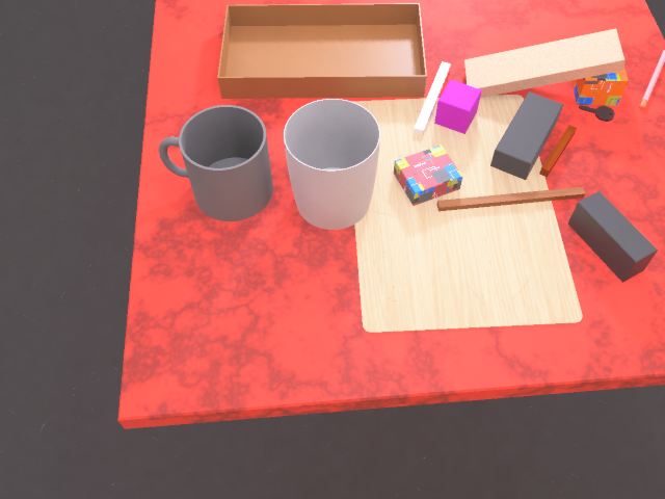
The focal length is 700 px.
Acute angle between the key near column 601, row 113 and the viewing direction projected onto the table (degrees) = 85
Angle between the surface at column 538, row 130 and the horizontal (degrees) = 0
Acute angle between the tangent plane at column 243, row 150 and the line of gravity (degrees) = 0
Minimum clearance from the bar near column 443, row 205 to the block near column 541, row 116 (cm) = 2
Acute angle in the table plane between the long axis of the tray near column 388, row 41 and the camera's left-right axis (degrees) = 0
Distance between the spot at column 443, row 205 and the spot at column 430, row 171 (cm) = 4
